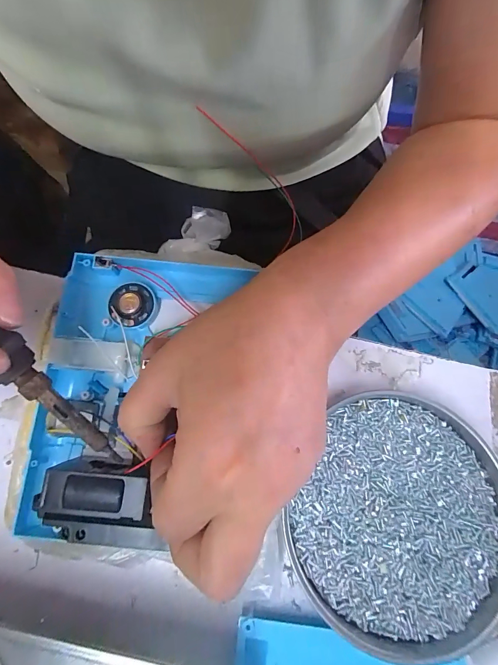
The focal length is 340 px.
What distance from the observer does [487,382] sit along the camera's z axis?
0.814ft

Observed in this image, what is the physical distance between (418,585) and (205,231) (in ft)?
0.856

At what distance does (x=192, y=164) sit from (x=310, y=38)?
113 mm

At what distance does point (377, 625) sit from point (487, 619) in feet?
0.198

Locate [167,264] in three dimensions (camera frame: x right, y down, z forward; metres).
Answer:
(-0.055, -0.047, 0.225)

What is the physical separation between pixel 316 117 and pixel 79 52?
0.428 ft

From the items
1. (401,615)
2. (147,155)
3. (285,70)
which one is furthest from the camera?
(147,155)

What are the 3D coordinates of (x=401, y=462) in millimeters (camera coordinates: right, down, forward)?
(99, 84, 226)

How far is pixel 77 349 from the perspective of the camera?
0.207m

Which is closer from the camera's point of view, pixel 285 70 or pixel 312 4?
pixel 312 4

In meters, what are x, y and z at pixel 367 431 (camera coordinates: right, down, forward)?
(0.079, 0.065, 0.230)

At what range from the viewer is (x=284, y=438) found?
0.452 ft

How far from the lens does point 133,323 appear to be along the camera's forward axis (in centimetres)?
21.4

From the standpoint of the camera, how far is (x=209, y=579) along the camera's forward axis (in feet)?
0.459

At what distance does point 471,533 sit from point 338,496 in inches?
3.20

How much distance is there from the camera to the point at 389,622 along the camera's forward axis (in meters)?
0.203

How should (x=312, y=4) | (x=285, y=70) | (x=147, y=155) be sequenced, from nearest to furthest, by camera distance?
(x=312, y=4)
(x=285, y=70)
(x=147, y=155)

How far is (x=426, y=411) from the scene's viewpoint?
230mm

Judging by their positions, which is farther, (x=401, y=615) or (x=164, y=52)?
(x=401, y=615)

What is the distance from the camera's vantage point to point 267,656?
202 millimetres

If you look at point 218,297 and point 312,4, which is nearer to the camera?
point 312,4

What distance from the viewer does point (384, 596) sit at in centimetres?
20.7

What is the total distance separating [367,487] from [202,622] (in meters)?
0.128
